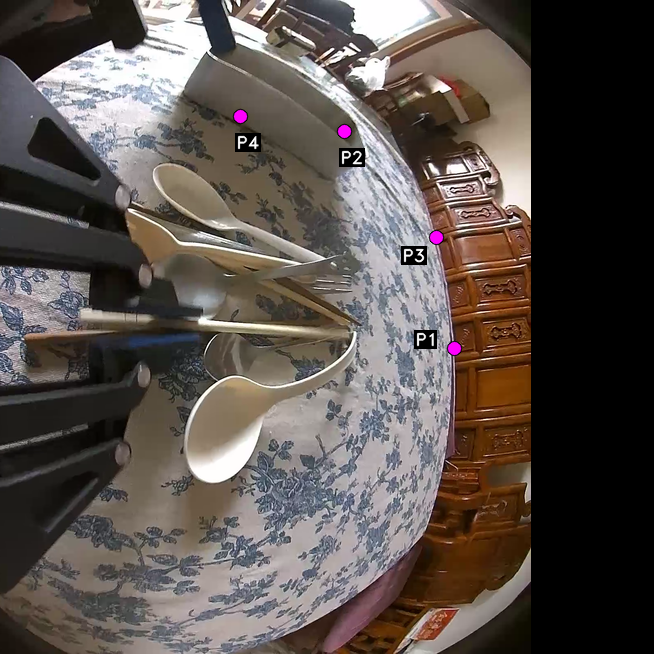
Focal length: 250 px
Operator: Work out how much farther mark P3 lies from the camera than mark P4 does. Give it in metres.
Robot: 0.894m.
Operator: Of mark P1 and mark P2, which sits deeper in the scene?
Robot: Mark P1.
